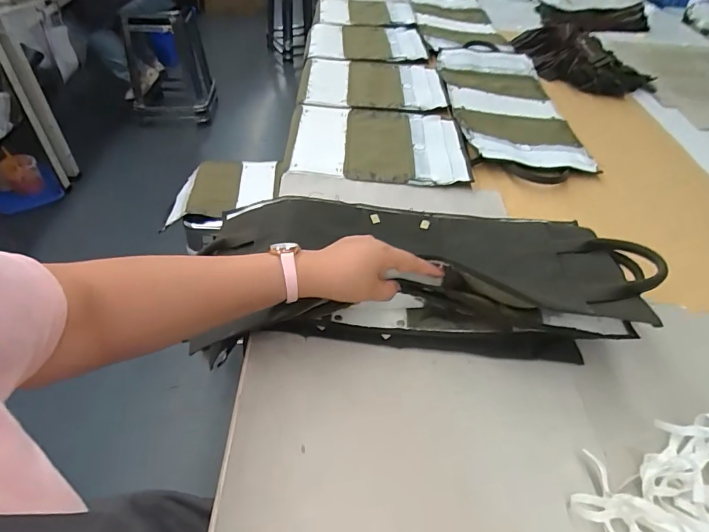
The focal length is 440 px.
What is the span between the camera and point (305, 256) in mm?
430

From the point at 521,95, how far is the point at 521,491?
895 millimetres

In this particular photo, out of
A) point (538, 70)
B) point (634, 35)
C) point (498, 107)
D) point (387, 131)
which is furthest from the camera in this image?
point (634, 35)

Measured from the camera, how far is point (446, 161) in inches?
30.85

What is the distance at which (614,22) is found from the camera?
1.441 metres

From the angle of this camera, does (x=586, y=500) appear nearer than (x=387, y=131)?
Yes

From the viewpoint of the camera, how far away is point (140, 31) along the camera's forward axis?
2149 mm

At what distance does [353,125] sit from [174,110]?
1.746m

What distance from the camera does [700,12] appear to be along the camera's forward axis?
158.2 centimetres

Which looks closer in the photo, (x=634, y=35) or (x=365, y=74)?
(x=365, y=74)

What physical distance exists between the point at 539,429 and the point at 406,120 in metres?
0.643

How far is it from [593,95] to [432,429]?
97.9cm

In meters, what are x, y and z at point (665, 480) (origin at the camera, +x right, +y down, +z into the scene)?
(0.289, 0.199, 0.409)

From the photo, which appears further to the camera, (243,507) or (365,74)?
(365,74)

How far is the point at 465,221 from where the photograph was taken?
638 mm

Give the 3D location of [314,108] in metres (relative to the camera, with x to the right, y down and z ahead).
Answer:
(-0.081, -0.320, 0.894)

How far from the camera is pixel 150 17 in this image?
206.7 centimetres

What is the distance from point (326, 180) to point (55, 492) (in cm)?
55.1

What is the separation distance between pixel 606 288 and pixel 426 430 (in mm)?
249

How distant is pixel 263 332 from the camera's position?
0.497m

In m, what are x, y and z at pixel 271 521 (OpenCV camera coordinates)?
(-0.070, 0.214, 0.370)

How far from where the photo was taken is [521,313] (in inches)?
18.93

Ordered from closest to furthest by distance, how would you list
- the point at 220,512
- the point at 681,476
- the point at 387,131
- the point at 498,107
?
the point at 220,512 < the point at 681,476 < the point at 387,131 < the point at 498,107
